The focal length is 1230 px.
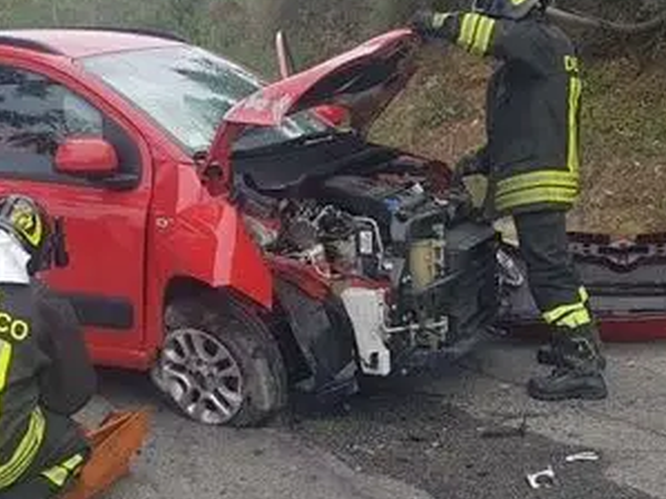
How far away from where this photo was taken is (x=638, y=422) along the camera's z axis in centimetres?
509

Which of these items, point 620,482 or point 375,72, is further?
point 375,72

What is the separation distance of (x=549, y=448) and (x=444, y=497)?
616mm

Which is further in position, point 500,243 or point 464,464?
point 500,243

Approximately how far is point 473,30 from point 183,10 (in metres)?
13.4

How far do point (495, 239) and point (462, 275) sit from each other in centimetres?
40

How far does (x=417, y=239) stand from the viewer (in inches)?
199

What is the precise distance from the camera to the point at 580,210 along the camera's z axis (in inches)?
361

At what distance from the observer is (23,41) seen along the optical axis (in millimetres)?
5365

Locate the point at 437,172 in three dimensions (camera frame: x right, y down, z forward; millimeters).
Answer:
(478, -355, 5741)

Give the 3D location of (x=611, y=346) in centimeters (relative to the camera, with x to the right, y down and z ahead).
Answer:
(134, 47, 616)

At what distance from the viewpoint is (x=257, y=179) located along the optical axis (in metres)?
5.12

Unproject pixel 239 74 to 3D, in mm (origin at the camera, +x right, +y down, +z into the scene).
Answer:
(-466, -872, 6109)

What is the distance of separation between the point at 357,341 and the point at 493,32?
4.59 ft

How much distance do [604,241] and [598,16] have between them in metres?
4.59

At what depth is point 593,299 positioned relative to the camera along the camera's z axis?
619 cm

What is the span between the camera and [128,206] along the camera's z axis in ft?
16.1

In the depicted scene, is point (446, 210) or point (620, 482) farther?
point (446, 210)

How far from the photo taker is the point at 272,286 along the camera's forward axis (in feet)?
15.9

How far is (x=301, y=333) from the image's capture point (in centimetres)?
481

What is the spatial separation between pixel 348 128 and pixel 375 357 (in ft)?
4.66
